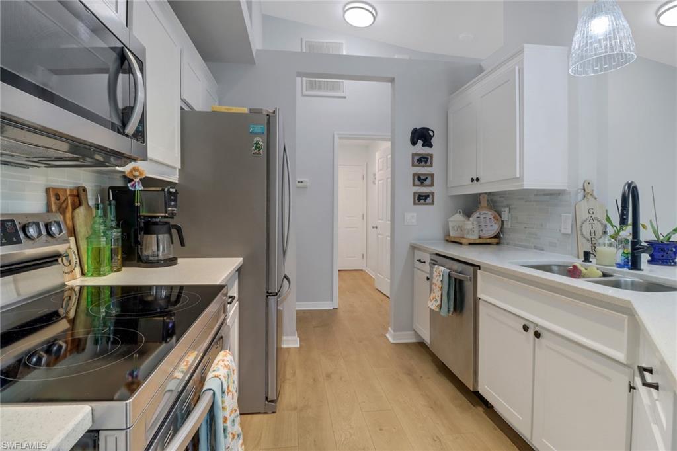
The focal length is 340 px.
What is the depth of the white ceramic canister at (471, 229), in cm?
282.8
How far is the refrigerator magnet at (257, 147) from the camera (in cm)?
196.8
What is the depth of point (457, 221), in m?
3.00
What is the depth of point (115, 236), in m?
1.54
